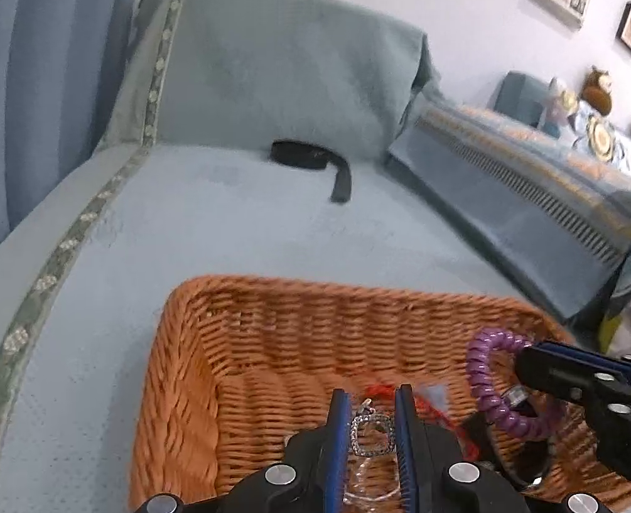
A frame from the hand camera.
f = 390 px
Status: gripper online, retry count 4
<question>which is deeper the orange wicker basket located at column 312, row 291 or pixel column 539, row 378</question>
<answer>the orange wicker basket located at column 312, row 291</answer>
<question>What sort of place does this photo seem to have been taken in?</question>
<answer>Indoors, in a home</answer>
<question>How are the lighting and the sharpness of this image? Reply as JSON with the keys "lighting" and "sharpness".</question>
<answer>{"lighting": "bright, soft indoor light", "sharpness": "slightly soft"}</answer>
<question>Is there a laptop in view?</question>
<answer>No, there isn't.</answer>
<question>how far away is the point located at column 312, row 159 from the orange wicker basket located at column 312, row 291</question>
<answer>65.6 centimetres</answer>
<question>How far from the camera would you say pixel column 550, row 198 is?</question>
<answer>52.5 centimetres</answer>
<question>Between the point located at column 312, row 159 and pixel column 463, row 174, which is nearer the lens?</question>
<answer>pixel column 463, row 174</answer>
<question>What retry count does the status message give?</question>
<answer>4</answer>
